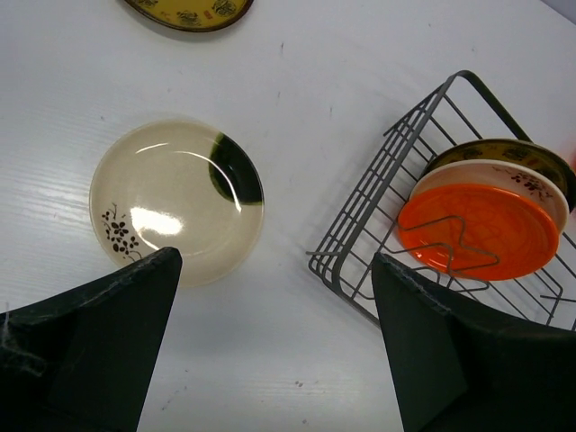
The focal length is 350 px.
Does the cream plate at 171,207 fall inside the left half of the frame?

yes

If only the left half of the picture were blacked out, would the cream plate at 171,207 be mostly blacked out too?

yes

